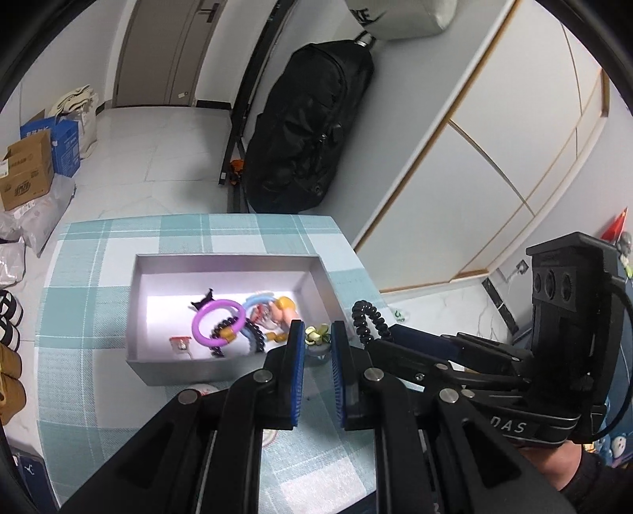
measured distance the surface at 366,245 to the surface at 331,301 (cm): 33.8
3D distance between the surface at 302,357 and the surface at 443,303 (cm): 127.9
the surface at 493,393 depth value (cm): 8.3
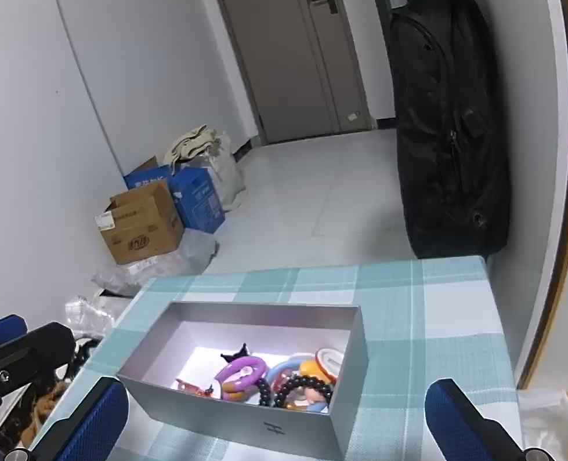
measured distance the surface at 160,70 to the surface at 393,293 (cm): 182.4
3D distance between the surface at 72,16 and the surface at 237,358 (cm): 156.2
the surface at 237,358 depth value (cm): 30.5
